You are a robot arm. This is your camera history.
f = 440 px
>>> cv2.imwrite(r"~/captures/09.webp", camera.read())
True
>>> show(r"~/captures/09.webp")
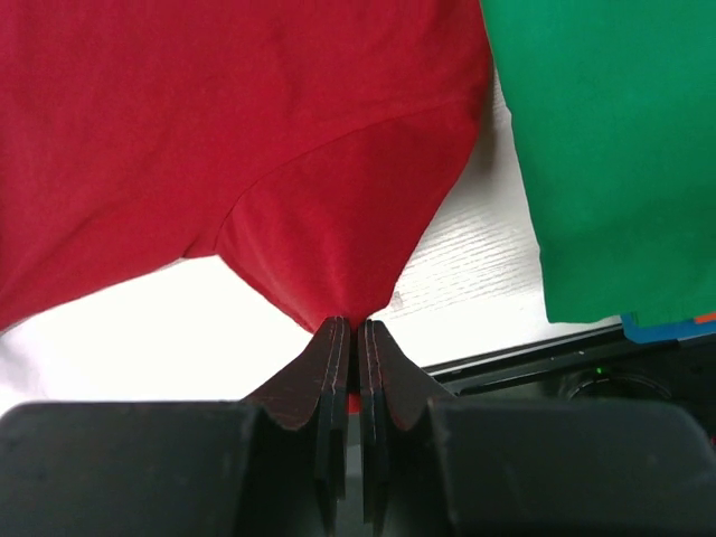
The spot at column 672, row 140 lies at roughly 175mm from the camera.
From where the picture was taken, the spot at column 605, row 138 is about 182mm away.
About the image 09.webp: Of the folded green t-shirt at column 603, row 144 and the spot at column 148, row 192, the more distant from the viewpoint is the spot at column 148, row 192.
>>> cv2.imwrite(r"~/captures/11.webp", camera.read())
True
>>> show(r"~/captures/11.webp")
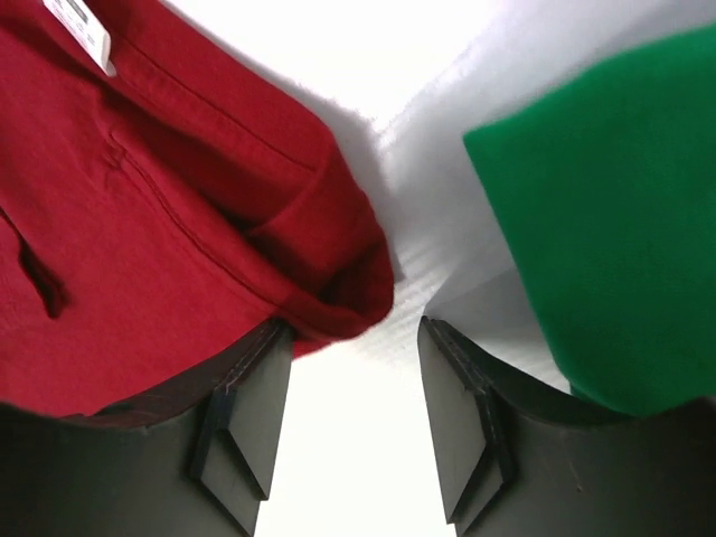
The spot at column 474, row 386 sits 86mm from the camera.
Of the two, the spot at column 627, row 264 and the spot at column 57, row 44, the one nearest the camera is the spot at column 627, row 264.
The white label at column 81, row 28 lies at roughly 126mm from the camera.
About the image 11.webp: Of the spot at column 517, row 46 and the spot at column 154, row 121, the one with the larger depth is the spot at column 154, row 121.
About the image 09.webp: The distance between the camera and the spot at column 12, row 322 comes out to 447mm.
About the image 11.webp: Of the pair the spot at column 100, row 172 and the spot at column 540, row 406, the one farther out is the spot at column 100, row 172.
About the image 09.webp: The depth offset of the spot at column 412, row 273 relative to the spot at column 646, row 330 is 56mm.
